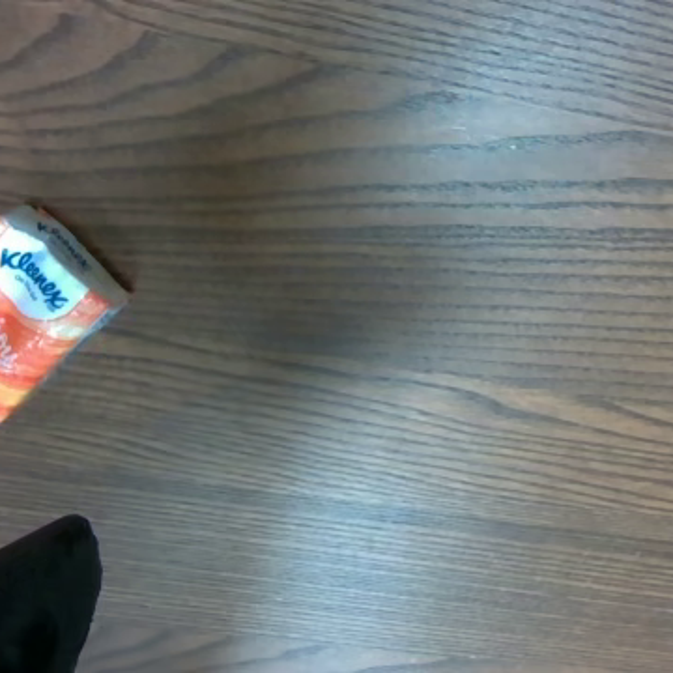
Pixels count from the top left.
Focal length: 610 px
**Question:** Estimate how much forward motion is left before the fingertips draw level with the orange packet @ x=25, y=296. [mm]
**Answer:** 143 millimetres

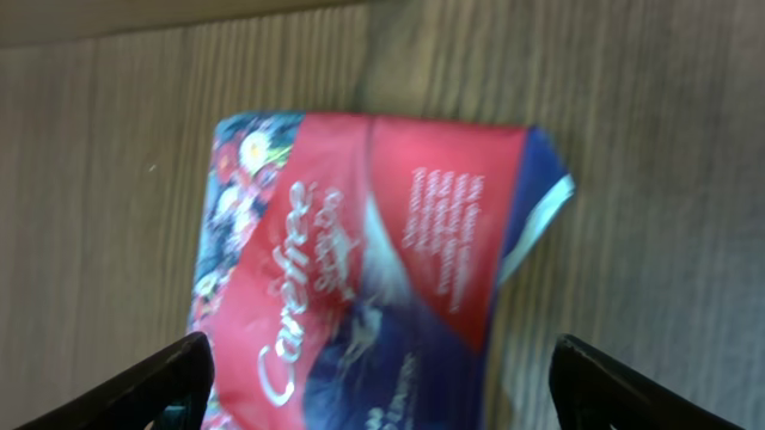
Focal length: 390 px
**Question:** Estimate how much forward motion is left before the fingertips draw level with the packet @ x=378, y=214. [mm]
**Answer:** 36 millimetres

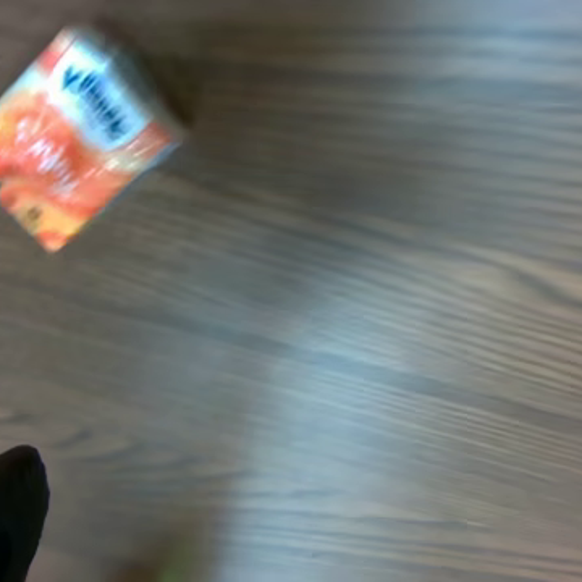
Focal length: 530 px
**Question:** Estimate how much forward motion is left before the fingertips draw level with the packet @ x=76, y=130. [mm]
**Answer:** 129 millimetres

